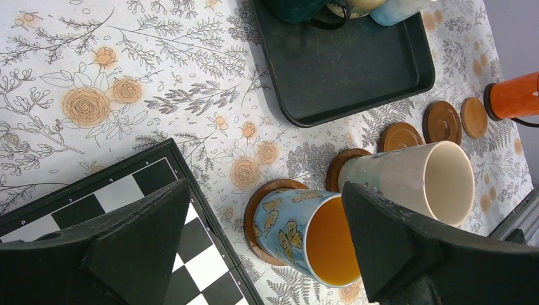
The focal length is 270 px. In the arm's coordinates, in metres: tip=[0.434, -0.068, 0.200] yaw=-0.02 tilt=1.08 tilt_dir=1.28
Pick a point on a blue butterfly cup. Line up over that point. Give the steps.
Blue butterfly cup: at (302, 231)
Spot straight below the gripper: (200, 191)
Offset right in the image ≈ 0.066 m
Offset up in the image ≈ -0.035 m
Image right, in the arm's axes = (cos(yaw), sin(yaw)) = (cos(-0.02), sin(-0.02)) = (1.000, -0.020)
Image up, in the arm's axes = (-sin(yaw), cos(yaw)) = (0.020, 1.000)
Move = offset right × image right + offset up × image up = 0.066 × (1.000, -0.020) + (-0.035) × (0.020, 1.000) = (0.065, -0.036) m
Target = tip + move = (0.434, -0.068) + (0.065, -0.036) = (0.499, -0.104) m
Length of the move = √(0.065² + (-0.036)²) = 0.074 m
Lined up to begin with (within 0.02 m)? 0.074 ≥ 0.02, so no
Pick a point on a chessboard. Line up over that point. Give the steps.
Chessboard: at (210, 282)
Spot straight below the gripper: (200, 191)
Offset right in the image ≈ 0.015 m
Offset up in the image ≈ -0.097 m
Image right, in the arm's axes = (cos(yaw), sin(yaw)) = (cos(-0.02), sin(-0.02)) = (1.000, -0.020)
Image up, in the arm's axes = (-sin(yaw), cos(yaw)) = (0.020, 1.000)
Move = offset right × image right + offset up × image up = 0.015 × (1.000, -0.020) + (-0.097) × (0.020, 1.000) = (0.013, -0.097) m
Target = tip + move = (0.434, -0.068) + (0.013, -0.097) = (0.447, -0.165) m
Length of the move = √(0.013² + (-0.097)²) = 0.098 m
Lined up to begin with (within 0.02 m)? 0.098 ≥ 0.02, so no
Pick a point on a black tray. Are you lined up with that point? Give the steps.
Black tray: at (356, 67)
Spot straight below the gripper: (200, 191)
Offset right in the image ≈ 0.244 m
Offset up in the image ≈ 0.200 m
Image right, in the arm's axes = (cos(yaw), sin(yaw)) = (cos(-0.02), sin(-0.02)) = (1.000, -0.020)
Image up, in the arm's axes = (-sin(yaw), cos(yaw)) = (0.020, 1.000)
Move = offset right × image right + offset up × image up = 0.244 × (1.000, -0.020) + 0.200 × (0.020, 1.000) = (0.248, 0.195) m
Target = tip + move = (0.434, -0.068) + (0.248, 0.195) = (0.682, 0.127) m
Length of the move = √(0.248² + 0.195²) = 0.315 m
Lined up (within 0.02 m)? 0.315 ≥ 0.02, so no
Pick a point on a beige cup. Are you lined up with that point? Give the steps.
Beige cup: at (420, 176)
Spot straight below the gripper: (200, 191)
Offset right in the image ≈ 0.191 m
Offset up in the image ≈ 0.015 m
Image right, in the arm's axes = (cos(yaw), sin(yaw)) = (cos(-0.02), sin(-0.02)) = (1.000, -0.020)
Image up, in the arm's axes = (-sin(yaw), cos(yaw)) = (0.020, 1.000)
Move = offset right × image right + offset up × image up = 0.191 × (1.000, -0.020) + 0.015 × (0.020, 1.000) = (0.191, 0.011) m
Target = tip + move = (0.434, -0.068) + (0.191, 0.011) = (0.625, -0.057) m
Length of the move = √(0.191² + 0.011²) = 0.191 m
Lined up (within 0.02 m)? 0.191 ≥ 0.02, so no
